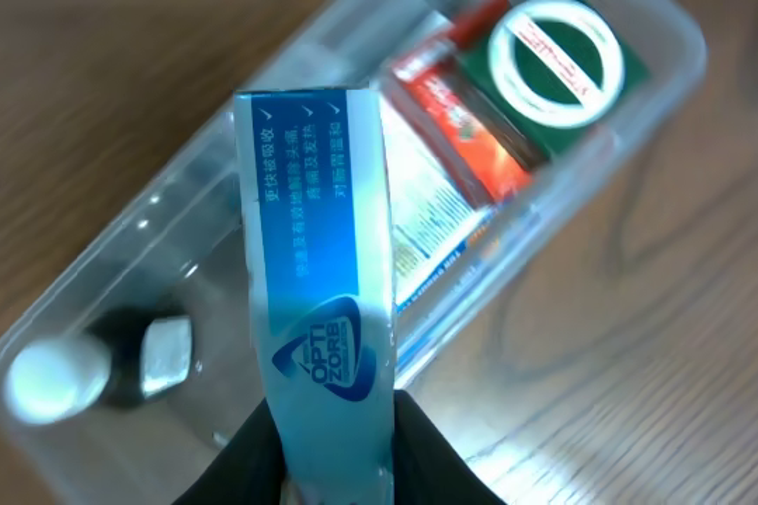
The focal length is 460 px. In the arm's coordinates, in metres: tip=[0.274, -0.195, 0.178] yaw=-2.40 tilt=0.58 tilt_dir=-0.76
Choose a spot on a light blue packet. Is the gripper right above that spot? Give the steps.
Light blue packet: pixel (317, 267)
Going straight down, the gripper lands at: (323, 414)
Gap right in the picture ≈ 0.000 m
Gap up in the picture ≈ 0.028 m
Picture right, in the arm's axes = (cos(yaw), sin(yaw)) = (cos(-2.40), sin(-2.40)) = (-0.737, -0.675)
Picture up, in the arm's axes = (-sin(yaw), cos(yaw)) = (0.675, -0.737)
Move = gap right * picture right + gap up * picture up = 0.000 * (-0.737, -0.675) + 0.028 * (0.675, -0.737) = (0.019, -0.021) m
Target = tip + move = (0.274, -0.195) + (0.019, -0.021) = (0.293, -0.216) m
Distance to move = sqrt(0.019^2 + (-0.021)^2) = 0.028 m
Lined up (within 0.02 m)? 0.028 >= 0.02, so no
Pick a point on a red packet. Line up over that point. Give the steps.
Red packet: pixel (458, 119)
Going straight down, the gripper lands at: (323, 414)
Gap right in the picture ≈ 0.059 m
Gap up in the picture ≈ 0.116 m
Picture right, in the arm's axes = (cos(yaw), sin(yaw)) = (cos(-2.40), sin(-2.40)) = (-0.737, -0.675)
Picture up, in the arm's axes = (-sin(yaw), cos(yaw)) = (0.675, -0.737)
Move = gap right * picture right + gap up * picture up = 0.059 * (-0.737, -0.675) + 0.116 * (0.675, -0.737) = (0.035, -0.125) m
Target = tip + move = (0.274, -0.195) + (0.035, -0.125) = (0.309, -0.320) m
Distance to move = sqrt(0.035^2 + (-0.125)^2) = 0.130 m
Already lined up (within 0.02 m)? 0.130 >= 0.02, so no
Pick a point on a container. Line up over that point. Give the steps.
Container: pixel (86, 267)
Going straight down, the gripper lands at: (323, 414)
Gap right in the picture ≈ -0.111 m
Gap up in the picture ≈ 0.039 m
Picture right, in the arm's axes = (cos(yaw), sin(yaw)) = (cos(-2.40), sin(-2.40)) = (-0.737, -0.675)
Picture up, in the arm's axes = (-sin(yaw), cos(yaw)) = (0.675, -0.737)
Move = gap right * picture right + gap up * picture up = -0.111 * (-0.737, -0.675) + 0.039 * (0.675, -0.737) = (0.108, 0.046) m
Target = tip + move = (0.274, -0.195) + (0.108, 0.046) = (0.382, -0.149) m
Distance to move = sqrt(0.108^2 + 0.046^2) = 0.117 m
Already lined up (within 0.02 m)? 0.117 >= 0.02, so no
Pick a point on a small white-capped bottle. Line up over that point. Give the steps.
Small white-capped bottle: pixel (58, 379)
Going straight down, the gripper lands at: (323, 414)
Gap right in the picture ≈ -0.102 m
Gap up in the picture ≈ -0.005 m (as if seen from straight overhead; perspective puts the point's pixel above the landing spot)
Picture right, in the arm's axes = (cos(yaw), sin(yaw)) = (cos(-2.40), sin(-2.40)) = (-0.737, -0.675)
Picture up, in the arm's axes = (-sin(yaw), cos(yaw)) = (0.675, -0.737)
Move = gap right * picture right + gap up * picture up = -0.102 * (-0.737, -0.675) + (-0.005) * (0.675, -0.737) = (0.072, 0.073) m
Target = tip + move = (0.274, -0.195) + (0.072, 0.073) = (0.346, -0.122) m
Distance to move = sqrt(0.072^2 + 0.073^2) = 0.103 m
Already lined up (within 0.02 m)? 0.103 >= 0.02, so no
